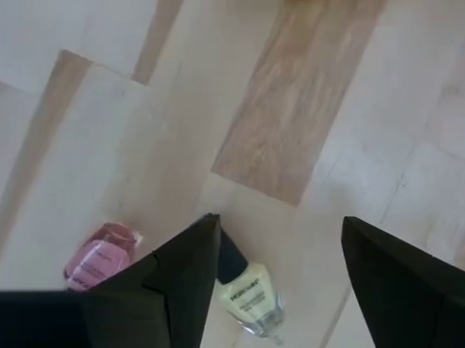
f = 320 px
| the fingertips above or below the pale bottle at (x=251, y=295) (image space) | above |
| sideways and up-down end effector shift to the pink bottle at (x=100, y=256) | 3.0 in left and 1.0 in down |
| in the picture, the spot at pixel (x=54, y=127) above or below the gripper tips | above |
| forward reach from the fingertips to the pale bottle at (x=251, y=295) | 0.8 in |
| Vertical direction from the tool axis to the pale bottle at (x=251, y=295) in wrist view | down |
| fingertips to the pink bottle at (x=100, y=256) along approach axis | 0.8 in |
